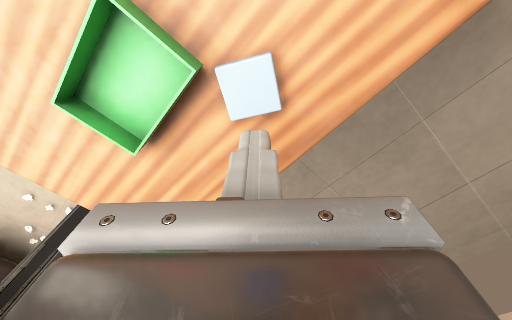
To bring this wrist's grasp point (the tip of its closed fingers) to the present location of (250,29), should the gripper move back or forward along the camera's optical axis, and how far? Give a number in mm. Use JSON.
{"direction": "forward", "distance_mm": 81}

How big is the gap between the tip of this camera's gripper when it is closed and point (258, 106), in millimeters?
126

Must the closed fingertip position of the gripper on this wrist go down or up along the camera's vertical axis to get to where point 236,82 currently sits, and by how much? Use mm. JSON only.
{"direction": "up", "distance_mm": 78}

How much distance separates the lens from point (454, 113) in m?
1.131

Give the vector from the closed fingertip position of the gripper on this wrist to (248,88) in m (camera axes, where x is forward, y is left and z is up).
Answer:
(0.102, 0.009, 0.072)

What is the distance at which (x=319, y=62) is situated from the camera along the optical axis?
0.261m

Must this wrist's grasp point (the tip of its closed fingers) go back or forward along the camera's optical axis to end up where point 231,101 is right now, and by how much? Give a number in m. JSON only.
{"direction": "forward", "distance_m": 0.111}

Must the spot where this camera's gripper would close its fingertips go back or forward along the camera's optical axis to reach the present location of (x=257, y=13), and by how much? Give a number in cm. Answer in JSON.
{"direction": "forward", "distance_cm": 7.3}

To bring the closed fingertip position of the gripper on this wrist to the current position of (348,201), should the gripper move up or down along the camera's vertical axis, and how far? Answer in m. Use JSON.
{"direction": "down", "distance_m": 0.027}

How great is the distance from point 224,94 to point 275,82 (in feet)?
0.206

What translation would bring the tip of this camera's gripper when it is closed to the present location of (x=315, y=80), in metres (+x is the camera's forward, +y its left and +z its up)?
(0.109, -0.073, 0.084)

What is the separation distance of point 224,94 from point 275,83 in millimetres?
63

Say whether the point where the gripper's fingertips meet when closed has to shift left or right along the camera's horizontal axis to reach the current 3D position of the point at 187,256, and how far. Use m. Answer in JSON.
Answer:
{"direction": "left", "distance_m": 0.018}

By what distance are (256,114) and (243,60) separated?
0.065m

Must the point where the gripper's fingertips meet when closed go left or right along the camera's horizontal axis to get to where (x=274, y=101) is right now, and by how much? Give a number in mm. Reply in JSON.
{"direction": "right", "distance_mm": 23}

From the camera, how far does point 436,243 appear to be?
0.060 metres

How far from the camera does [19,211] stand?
1603 mm

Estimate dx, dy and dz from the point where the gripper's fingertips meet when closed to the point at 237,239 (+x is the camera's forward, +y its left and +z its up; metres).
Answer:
(-0.099, 0.005, -0.036)

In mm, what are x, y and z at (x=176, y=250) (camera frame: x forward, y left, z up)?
(64, 23, -26)

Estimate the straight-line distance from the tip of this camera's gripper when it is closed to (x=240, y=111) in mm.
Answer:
129
